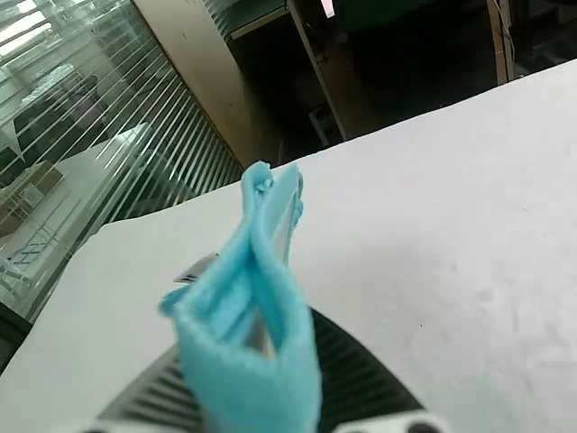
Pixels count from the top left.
Kindly provide the distance between the surface at <88, 321> and the surface at <551, 207>. Answer in cm. Tell me briefly.
About 40.7 cm.
Kindly provide the distance between the surface at <368, 141> and the surface at <572, 38>. Answer in cm. Tell me briefly.
About 172.9 cm.
Kindly provide the distance between the surface at <527, 143> and the surface at <354, 302>. Answer in cm. Tell me briefly.
About 18.5 cm.
Report the depth value at the surface at <572, 38>. Answer in cm. Answer in a sentence.
That's 161.5 cm.
What's the distance from my viewpoint to the surface at <354, 302>? Answer in cm. Tell me briefly.
28.9 cm or so.
At what distance from the camera does the surface at <88, 321> appear? Answer in cm. Tell me briefly.
Somewhere near 39.9 cm.
